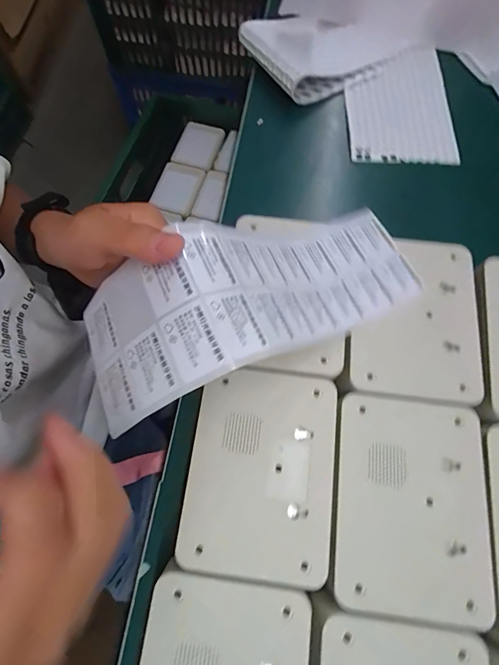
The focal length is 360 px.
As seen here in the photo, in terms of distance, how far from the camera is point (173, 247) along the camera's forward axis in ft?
0.661

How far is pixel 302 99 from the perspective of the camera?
428mm

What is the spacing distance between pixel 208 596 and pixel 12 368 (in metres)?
0.220

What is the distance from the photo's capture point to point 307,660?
22.0 cm

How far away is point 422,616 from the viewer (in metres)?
0.227

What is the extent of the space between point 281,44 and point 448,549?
54.2 centimetres

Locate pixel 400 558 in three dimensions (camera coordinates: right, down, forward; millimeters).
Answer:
(102, 153, 239)

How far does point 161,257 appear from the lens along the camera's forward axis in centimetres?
20.1

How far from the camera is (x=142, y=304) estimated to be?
214 millimetres

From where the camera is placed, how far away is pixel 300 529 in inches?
9.64

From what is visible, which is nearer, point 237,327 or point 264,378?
point 237,327

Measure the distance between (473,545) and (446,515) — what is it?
0.91 inches

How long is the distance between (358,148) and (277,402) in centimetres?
31.0

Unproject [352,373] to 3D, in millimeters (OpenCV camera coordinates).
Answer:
(81, 32, 279)

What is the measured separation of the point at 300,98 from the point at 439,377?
360mm

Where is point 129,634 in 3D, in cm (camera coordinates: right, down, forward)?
(-9.2, 23.0, 27.1)

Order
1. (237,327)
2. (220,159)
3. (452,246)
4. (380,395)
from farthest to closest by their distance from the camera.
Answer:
(220,159), (452,246), (380,395), (237,327)

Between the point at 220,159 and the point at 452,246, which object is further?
the point at 220,159

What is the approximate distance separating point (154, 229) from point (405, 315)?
21.0cm

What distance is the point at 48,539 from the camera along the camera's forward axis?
4.99 inches

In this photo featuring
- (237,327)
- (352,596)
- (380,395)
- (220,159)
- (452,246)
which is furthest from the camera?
(220,159)

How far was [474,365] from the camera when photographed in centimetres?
27.9
